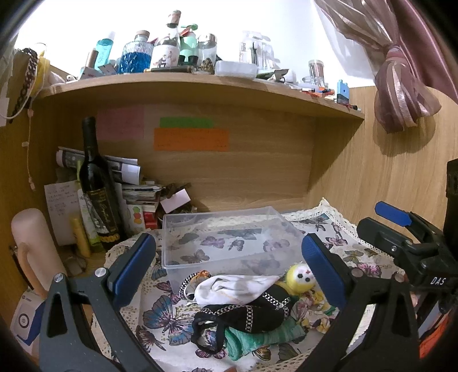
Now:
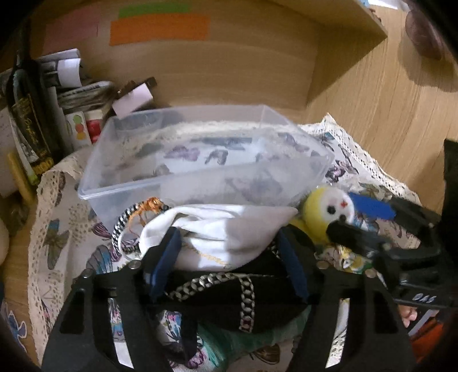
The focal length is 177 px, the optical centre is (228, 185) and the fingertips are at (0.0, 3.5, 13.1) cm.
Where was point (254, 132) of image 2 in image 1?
[264, 224]
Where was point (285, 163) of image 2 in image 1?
[283, 249]
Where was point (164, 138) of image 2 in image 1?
[198, 230]
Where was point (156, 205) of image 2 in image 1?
[206, 273]
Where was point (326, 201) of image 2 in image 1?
[297, 271]
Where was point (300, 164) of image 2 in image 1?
[295, 248]
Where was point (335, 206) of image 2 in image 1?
[302, 273]
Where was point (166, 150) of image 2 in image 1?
[201, 239]
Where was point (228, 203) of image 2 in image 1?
[244, 274]
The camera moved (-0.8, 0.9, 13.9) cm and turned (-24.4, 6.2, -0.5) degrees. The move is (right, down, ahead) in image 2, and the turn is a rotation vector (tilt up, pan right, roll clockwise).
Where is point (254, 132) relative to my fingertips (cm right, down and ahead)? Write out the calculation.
In image 1: (264, 224)
Lens distortion: too large to triangulate
Depth by eye ~ 33.4 cm
Right of the camera ~ 5.1 cm
Down from the camera ~ -10.4 cm
Offset = (right, down, depth) - fingertips = (5.1, -10.4, 33.4) - (0.0, 3.5, 13.1) = (5.1, -13.9, 20.3) cm
Is that point where the fingertips would close? no
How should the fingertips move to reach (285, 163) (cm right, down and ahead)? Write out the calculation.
In image 1: (283, 249)
Lens distortion: too large to triangulate
Depth by eye ~ 15.8 cm
Right of the camera ~ 5.3 cm
Down from the camera ~ -2.0 cm
Offset = (right, down, depth) - fingertips = (5.3, -2.0, 15.8) - (0.0, 3.5, 13.1) = (5.3, -5.5, 2.7) cm
Is that point where the fingertips would close? no
